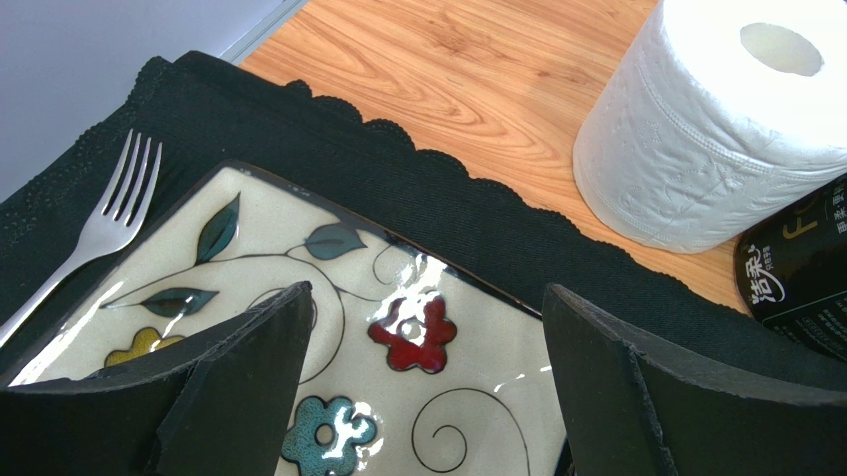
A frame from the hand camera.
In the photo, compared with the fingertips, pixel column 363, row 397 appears lower.
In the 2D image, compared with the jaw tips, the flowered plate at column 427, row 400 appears lower.
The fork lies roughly 17.5 cm from the fingertips.
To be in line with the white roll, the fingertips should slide 11.8 cm right.
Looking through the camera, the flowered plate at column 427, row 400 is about 18.7 cm away.
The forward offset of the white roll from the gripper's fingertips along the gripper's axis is 6.7 cm.
